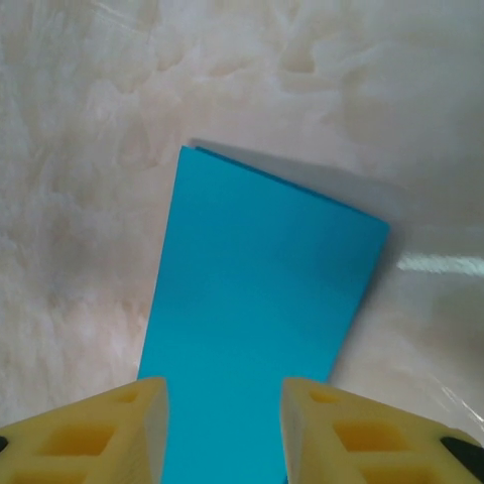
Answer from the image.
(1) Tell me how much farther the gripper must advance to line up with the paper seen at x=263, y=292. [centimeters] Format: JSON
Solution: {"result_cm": 5.4}
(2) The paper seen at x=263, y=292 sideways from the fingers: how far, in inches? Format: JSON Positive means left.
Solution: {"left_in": -0.6}
